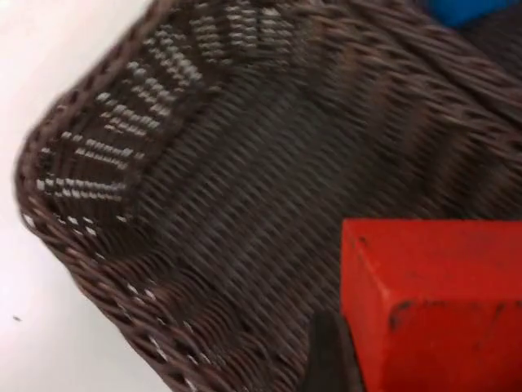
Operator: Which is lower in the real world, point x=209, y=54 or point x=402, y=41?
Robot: Point x=209, y=54
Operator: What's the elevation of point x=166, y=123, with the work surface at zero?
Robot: 0.7 inches
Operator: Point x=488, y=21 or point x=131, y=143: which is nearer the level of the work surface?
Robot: Point x=488, y=21
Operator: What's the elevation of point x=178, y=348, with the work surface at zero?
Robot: 2.0 inches
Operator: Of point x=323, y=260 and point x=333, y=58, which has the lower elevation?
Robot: Point x=323, y=260
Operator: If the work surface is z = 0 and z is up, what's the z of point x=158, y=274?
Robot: 1.1 inches
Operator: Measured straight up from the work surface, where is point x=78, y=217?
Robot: 1.8 inches
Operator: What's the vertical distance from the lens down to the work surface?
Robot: 11.0 inches
